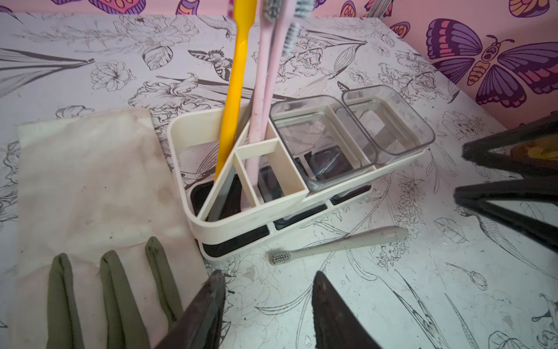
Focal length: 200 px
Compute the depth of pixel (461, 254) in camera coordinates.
It's 25.9cm away.
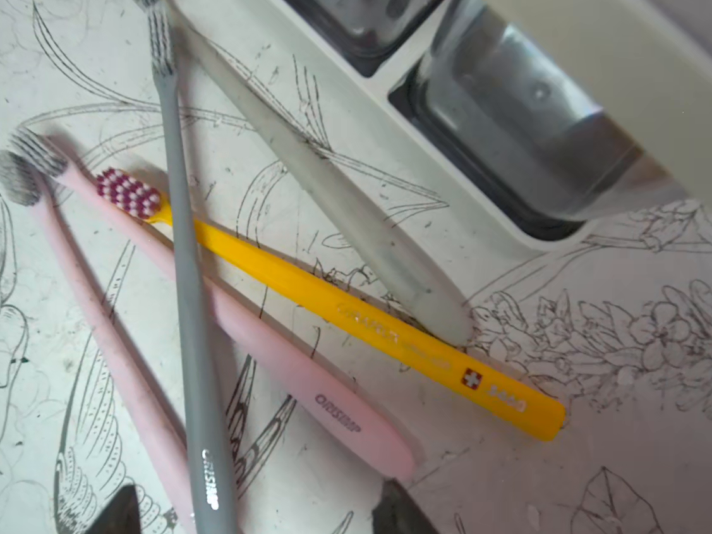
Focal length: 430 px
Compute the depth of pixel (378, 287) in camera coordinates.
It's 16.4cm away.
